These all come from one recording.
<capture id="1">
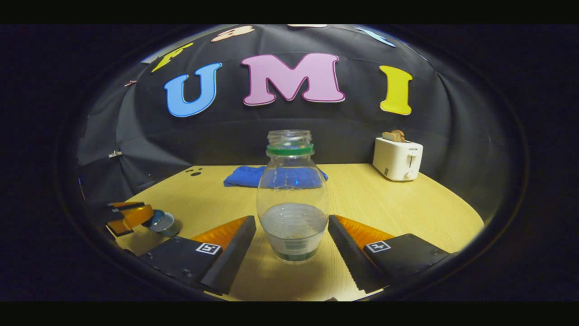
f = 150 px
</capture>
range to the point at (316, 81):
0.46 metres
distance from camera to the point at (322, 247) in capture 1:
0.21 metres
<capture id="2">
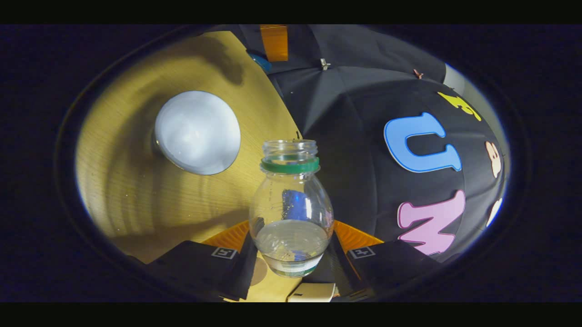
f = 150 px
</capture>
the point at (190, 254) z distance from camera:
0.06 metres
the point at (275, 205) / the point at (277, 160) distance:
0.03 metres
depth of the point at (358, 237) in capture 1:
0.09 metres
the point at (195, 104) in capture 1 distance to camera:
0.51 metres
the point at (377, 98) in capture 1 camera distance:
0.45 metres
